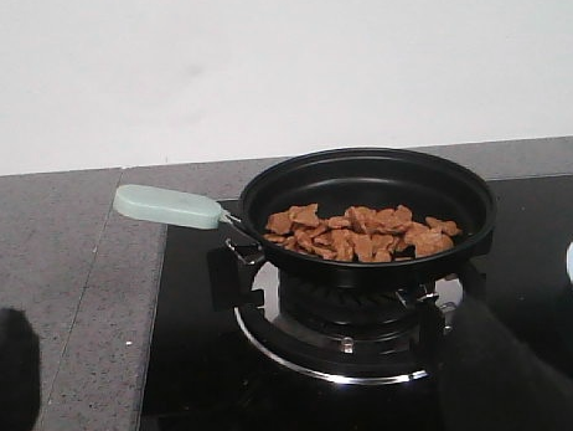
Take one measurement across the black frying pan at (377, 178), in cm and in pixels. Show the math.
Real span ≈ 20.7 cm
Edges: (144, 219), (494, 219)
Span in the image = 494 − 144 = 350 px
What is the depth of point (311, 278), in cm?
35.6
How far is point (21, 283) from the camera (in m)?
0.502
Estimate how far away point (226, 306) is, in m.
0.425
